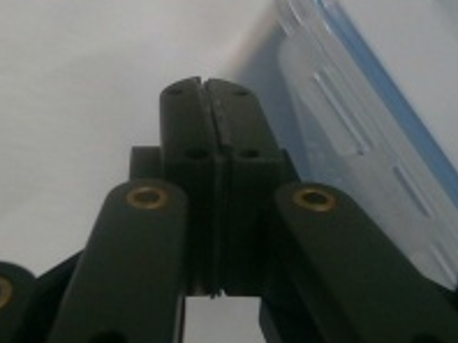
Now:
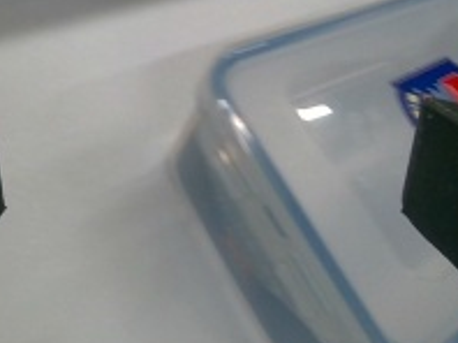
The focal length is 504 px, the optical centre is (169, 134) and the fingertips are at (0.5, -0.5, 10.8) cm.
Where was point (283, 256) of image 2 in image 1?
[422, 240]
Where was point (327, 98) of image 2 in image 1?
out of view
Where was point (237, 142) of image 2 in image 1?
[343, 67]
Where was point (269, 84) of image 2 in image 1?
out of view
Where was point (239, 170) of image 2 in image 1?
[349, 109]
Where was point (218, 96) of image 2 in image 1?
out of view
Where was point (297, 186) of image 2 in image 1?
[439, 125]
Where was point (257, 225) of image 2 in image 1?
[382, 196]
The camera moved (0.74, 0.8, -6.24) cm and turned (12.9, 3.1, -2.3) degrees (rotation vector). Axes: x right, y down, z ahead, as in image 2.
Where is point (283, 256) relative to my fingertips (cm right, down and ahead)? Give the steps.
Match in image 1: (422, 240)
Lens distortion: small
Without the rotation = (422, 240) rotated by (-12.9, -3.1, 2.3) degrees = (400, 372)
Disparity in x = 400 - 283 = 117 px
Pixels from centre = 400 - 169 = 231 px
Depth = (focal length * move right - pixels from centre * move ahead) / disparity = (504 * 0.74 - 231 * (-6.24)) / 117 = (372.96 - (-1441.44)) / 117 = 1814.4 / 117 = 15.5 cm
Right of the camera = (x - centre x) * depth / focal length = (283 - 169) * 15.5 / 504 = 3.5 cm
Down from the camera = (y - centre y) * depth / focal length = (256 - 134) * 15.5 / 504 = 3.8 cm
Offset = (right, down, depth) - fingertips = (3.5, 3.8, 15.5) - (0.5, -0.5, 10.8) = (3.0, 4.3, 4.7) cm
Between the fingers? no
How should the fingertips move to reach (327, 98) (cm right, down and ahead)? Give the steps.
Match in image 1: out of view, so can't triangulate
Depth ≈ 18.3 cm
Right of the camera = (x - centre x) * depth / focal length = (327 - 169) * 18.3 / 504 = 5.7 cm
Down from the camera = (y - centre y) * depth / focal length = (98 - 134) * 18.3 / 504 = -1.3 cm
Offset = (right, down, depth) - fingertips = (5.7, -1.3, 18.3) - (0.5, -0.5, 10.8) = (5.2, -0.8, 7.5) cm
Between the fingers? no
